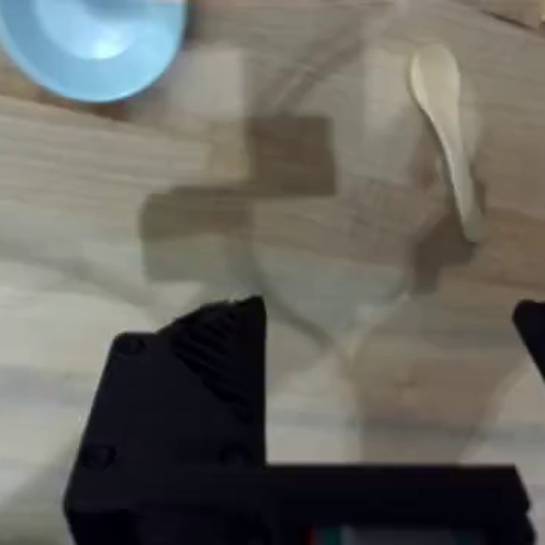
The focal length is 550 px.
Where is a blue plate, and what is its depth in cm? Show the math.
Pixel: (93, 47)
Opposite edges: (6, 51), (176, 51)
Span in pixels = 176 − 6 = 170 px
Actual span ≈ 7.0 cm
Depth = focal length × actual span ÷ span in pixels = 550 × 7.0 ÷ 170 = 22.6 cm
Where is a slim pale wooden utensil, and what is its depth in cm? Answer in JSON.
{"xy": [435, 74], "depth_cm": 28.0}
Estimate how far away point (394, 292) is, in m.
0.323
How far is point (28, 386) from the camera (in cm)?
30.1
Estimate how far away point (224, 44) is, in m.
0.257
